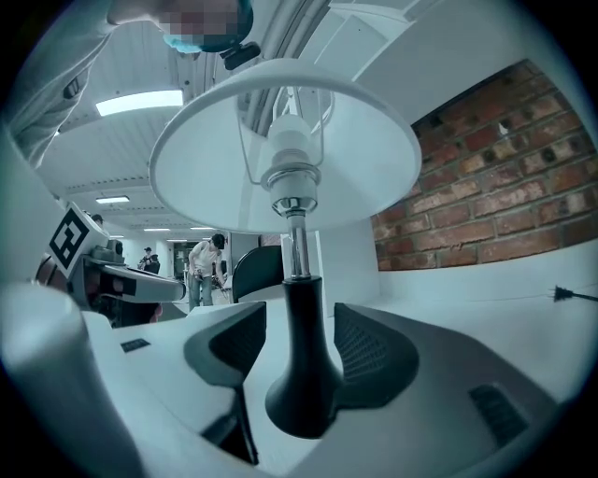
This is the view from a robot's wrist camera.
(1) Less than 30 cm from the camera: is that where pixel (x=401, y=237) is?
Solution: nope
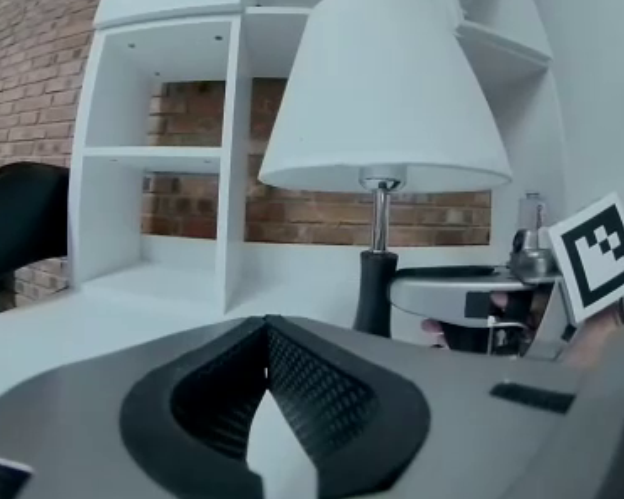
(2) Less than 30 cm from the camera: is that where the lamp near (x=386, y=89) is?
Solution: yep
